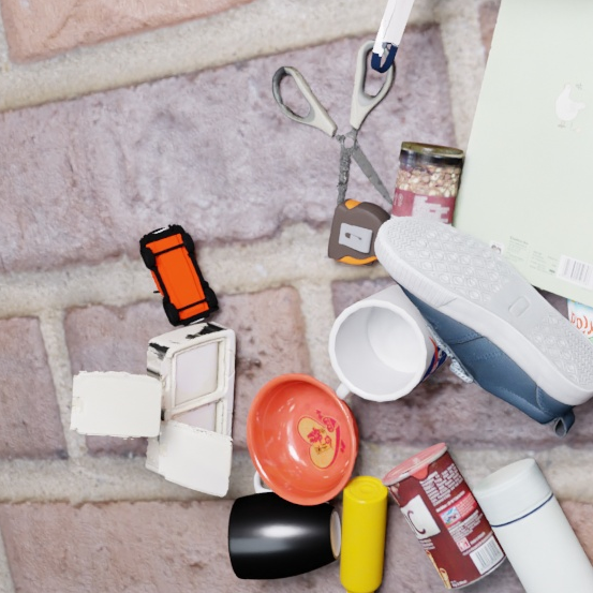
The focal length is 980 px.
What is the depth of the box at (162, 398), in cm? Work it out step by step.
Edge pixels: (203, 321), (203, 494)
Real span ≈ 16.3 cm
Span in the image = 494 - 321 = 173 px
Distance = focal length * real span / span in the image = 980 * 16.3 / 173 = 92.3 cm
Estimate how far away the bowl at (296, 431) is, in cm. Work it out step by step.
Edge pixels: (301, 373), (301, 505)
Real span ≈ 13.0 cm
Span in the image = 505 - 373 = 132 px
Distance = focal length * real span / span in the image = 980 * 13.0 / 132 = 96.5 cm
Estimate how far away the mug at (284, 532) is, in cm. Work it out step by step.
Edge pixels: (227, 526), (340, 526)
Real span ≈ 11.4 cm
Span in the image = 340 - 227 = 113 px
Distance = focal length * real span / span in the image = 980 * 11.4 / 113 = 98.9 cm
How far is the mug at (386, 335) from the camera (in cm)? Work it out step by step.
Edge pixels: (336, 393), (436, 341)
Real span ≈ 10.3 cm
Span in the image = sqrt((436 - 336)^2 + (393 - 341)^2) = 113 px
Distance = focal length * real span / span in the image = 980 * 10.3 / 113 = 89.3 cm
